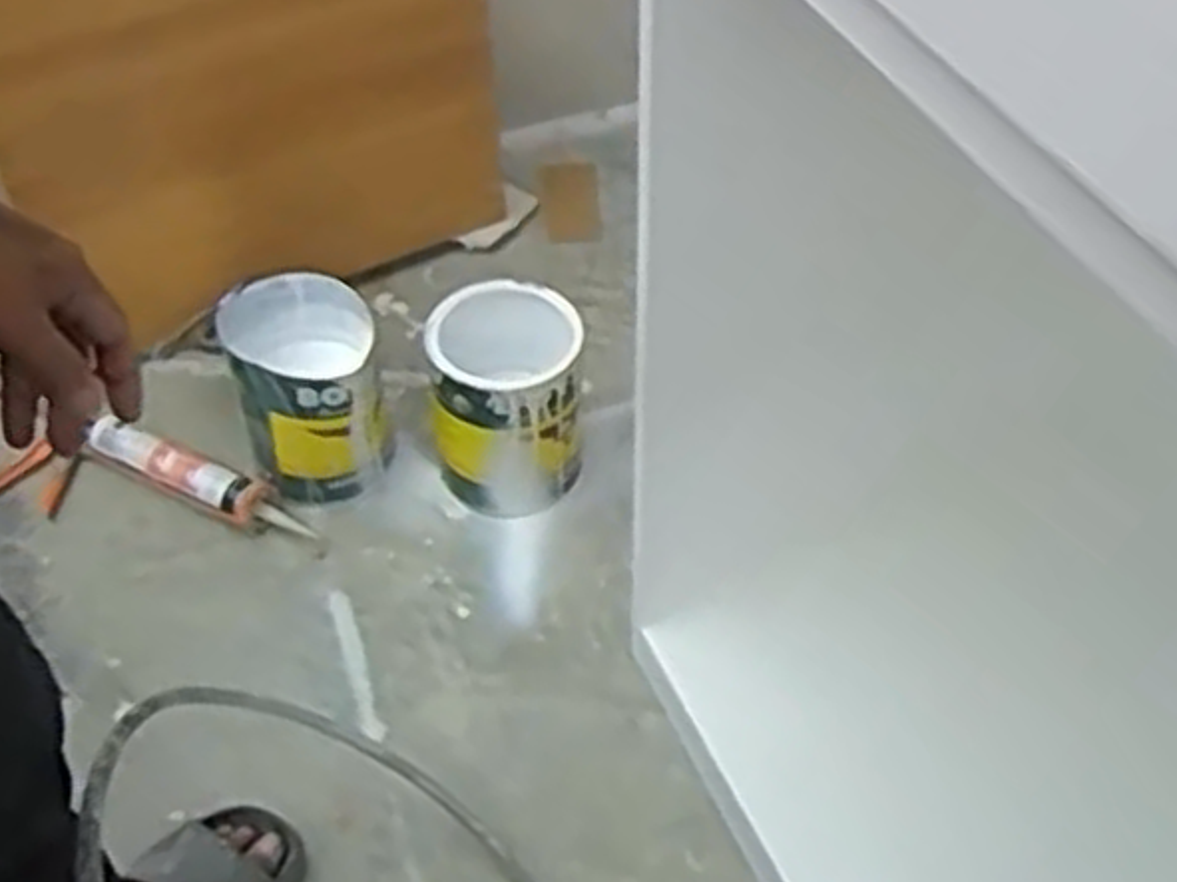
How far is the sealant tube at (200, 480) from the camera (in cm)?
153.3
